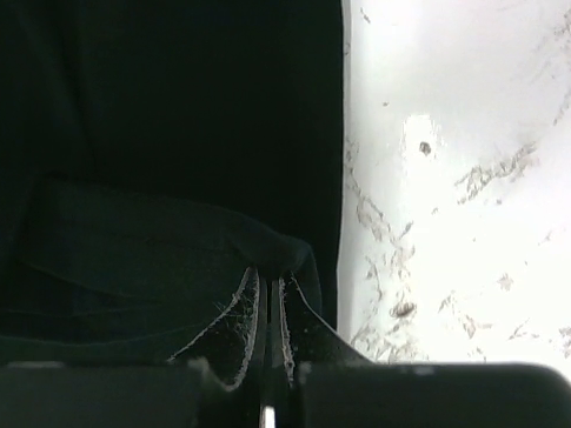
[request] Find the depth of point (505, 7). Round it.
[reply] 7 inches
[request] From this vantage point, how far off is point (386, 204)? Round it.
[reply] 9 inches
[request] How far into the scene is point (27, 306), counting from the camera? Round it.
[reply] 9 inches
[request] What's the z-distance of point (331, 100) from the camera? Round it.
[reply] 8 inches
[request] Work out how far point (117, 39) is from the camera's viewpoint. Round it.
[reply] 8 inches
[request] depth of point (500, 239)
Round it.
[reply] 9 inches
